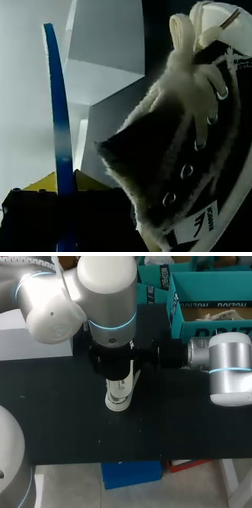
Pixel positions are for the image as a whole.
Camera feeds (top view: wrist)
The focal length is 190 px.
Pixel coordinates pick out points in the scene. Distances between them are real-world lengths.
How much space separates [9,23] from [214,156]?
1808 millimetres

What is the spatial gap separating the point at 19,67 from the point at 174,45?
1558 millimetres

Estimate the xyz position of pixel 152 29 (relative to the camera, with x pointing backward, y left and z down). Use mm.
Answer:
(-306, -59, -171)

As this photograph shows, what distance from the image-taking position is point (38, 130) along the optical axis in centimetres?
140.0

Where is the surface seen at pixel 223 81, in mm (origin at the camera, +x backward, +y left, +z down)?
(-103, -64, -24)

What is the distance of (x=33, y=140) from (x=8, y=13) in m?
1.23

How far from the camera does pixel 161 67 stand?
280 mm

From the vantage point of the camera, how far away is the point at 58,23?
1.41 meters

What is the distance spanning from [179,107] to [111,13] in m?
0.28

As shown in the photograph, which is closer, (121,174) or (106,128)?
(121,174)

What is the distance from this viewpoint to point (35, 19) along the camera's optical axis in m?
1.33

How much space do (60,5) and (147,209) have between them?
1.86 meters

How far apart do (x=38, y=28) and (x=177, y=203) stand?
1730 mm

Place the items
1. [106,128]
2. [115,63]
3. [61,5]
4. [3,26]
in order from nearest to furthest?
1. [115,63]
2. [106,128]
3. [3,26]
4. [61,5]

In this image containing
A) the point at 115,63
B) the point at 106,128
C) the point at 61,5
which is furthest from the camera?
the point at 61,5

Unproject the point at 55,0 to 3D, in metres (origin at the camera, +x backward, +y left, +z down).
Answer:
(-1.383, 0.598, -1.210)

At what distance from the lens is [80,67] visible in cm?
30.3

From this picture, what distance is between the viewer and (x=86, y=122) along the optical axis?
1.38 metres

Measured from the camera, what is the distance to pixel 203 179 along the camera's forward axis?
0.10m

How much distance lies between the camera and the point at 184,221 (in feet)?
0.35

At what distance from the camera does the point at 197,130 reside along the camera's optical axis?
4.04 inches

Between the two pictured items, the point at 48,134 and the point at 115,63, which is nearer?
the point at 115,63

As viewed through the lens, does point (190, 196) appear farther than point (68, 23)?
No
